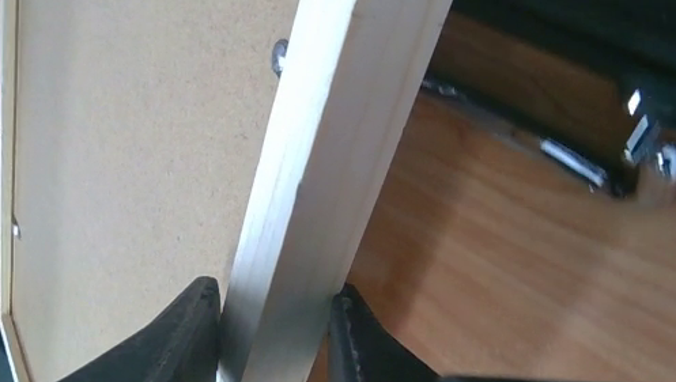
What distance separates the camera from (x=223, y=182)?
18.6 centimetres

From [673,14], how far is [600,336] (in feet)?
0.317

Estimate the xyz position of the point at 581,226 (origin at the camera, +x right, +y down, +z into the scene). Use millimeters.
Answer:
(73, 11, 183)

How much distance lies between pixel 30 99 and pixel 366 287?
23.6 centimetres

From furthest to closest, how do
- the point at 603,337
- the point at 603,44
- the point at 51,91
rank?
the point at 51,91 → the point at 603,337 → the point at 603,44

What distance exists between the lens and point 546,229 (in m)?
0.190

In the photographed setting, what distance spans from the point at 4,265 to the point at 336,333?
1.399ft

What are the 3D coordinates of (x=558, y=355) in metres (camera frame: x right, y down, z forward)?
(0.072, 0.054, 0.194)

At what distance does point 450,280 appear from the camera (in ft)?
0.702

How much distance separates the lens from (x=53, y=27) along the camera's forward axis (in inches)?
11.31

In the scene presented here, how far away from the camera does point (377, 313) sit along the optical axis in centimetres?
23.8

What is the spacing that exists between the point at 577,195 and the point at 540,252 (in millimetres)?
22

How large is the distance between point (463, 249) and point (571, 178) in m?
0.045

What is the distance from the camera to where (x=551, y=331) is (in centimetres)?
19.4

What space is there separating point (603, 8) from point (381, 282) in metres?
0.127

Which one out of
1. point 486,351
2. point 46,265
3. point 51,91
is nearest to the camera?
point 486,351

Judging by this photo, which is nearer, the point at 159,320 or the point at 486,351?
the point at 159,320

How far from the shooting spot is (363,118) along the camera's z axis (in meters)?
0.108

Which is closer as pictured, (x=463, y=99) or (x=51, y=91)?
(x=463, y=99)

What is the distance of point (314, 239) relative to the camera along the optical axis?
4.65 inches

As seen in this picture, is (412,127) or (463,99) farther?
(412,127)

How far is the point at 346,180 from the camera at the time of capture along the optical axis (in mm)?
114

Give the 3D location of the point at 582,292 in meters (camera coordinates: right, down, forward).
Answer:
(0.076, 0.032, 0.186)
